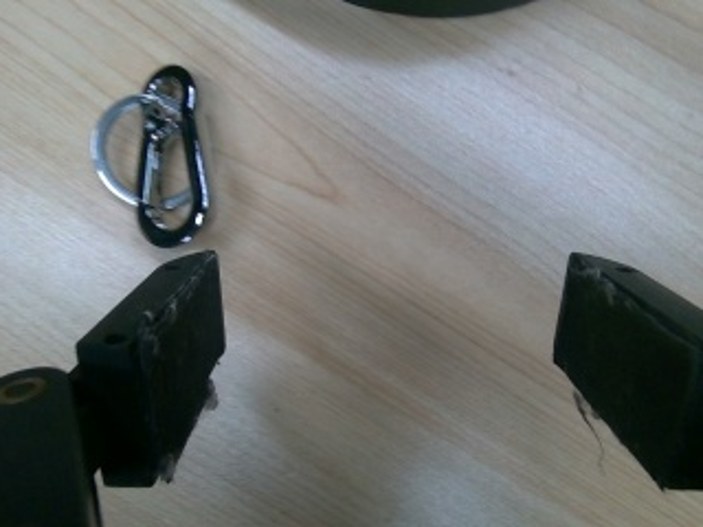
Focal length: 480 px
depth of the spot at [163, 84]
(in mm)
I'd say 126mm.
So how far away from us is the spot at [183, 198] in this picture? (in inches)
Approximately 5.1in.
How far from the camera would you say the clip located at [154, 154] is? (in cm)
Roughly 12.6cm from the viewpoint.
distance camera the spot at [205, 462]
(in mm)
That's 134mm.
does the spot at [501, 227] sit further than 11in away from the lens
no
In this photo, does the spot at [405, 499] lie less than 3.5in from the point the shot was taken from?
no
